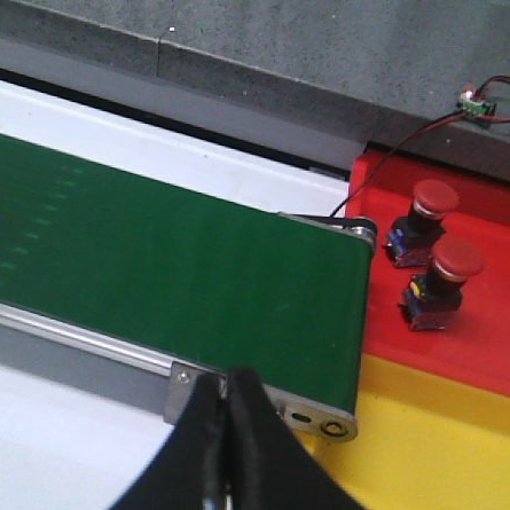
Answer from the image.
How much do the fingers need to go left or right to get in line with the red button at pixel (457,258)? 17 centimetres right
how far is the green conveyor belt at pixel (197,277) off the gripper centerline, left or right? 2 centimetres left
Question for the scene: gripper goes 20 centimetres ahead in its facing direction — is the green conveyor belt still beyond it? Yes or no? yes
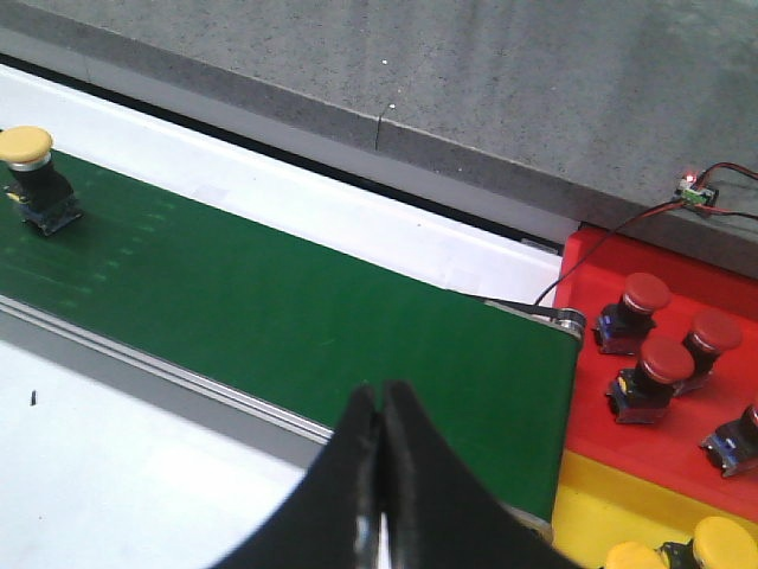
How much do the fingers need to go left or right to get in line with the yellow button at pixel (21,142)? 25 centimetres left
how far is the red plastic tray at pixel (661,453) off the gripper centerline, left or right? 22 centimetres right
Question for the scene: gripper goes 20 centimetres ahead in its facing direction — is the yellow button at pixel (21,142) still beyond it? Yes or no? yes
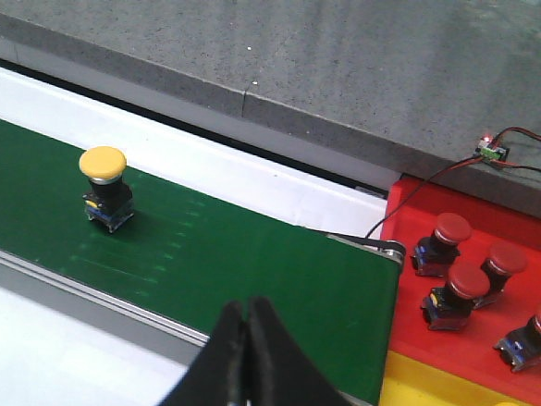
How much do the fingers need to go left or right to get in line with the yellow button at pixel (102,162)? 12 centimetres left
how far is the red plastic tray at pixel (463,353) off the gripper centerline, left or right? 22 centimetres right
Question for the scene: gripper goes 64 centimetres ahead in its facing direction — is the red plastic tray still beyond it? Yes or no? no
